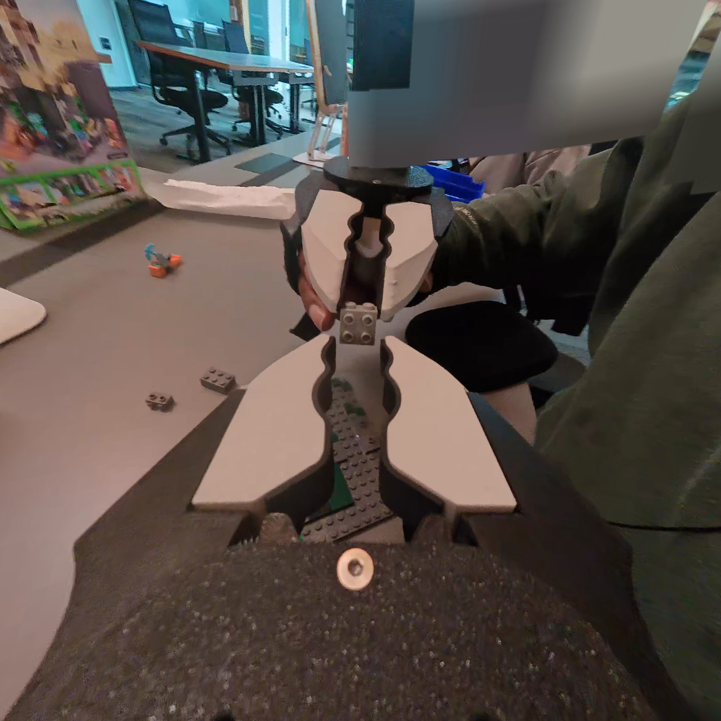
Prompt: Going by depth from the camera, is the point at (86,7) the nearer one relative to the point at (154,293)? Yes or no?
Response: No

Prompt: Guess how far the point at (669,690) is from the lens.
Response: 0.041 metres

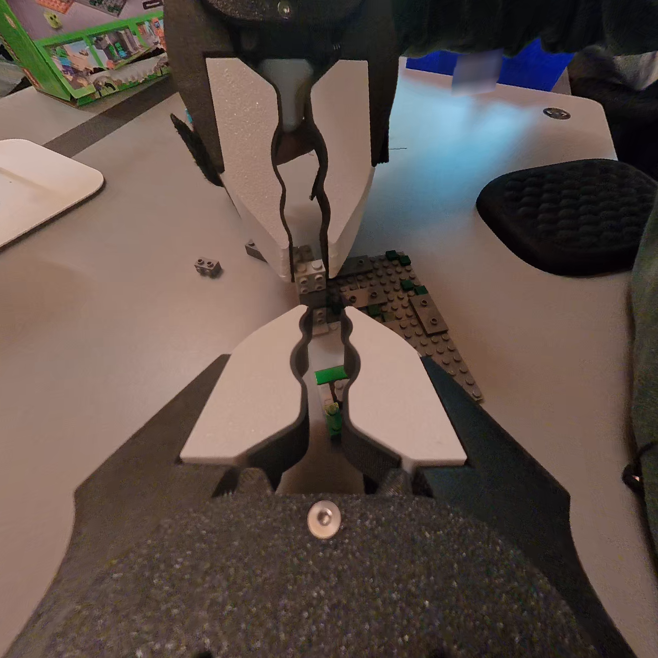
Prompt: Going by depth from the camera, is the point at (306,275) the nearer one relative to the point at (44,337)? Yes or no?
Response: Yes

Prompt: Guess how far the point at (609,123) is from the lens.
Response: 0.599 metres

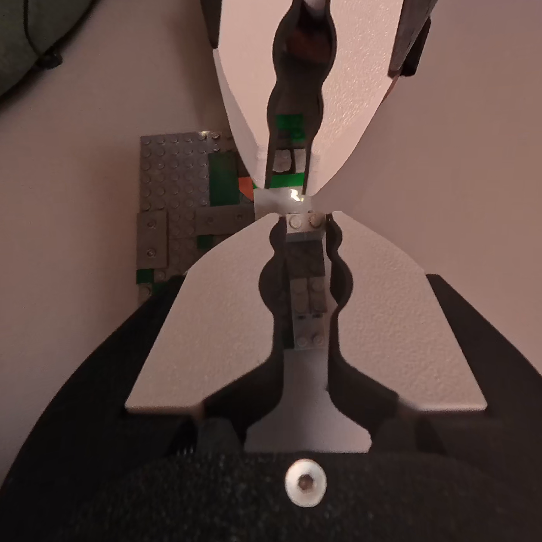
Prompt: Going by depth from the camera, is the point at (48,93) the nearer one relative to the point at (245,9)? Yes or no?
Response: No

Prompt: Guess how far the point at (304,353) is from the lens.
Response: 0.190 metres

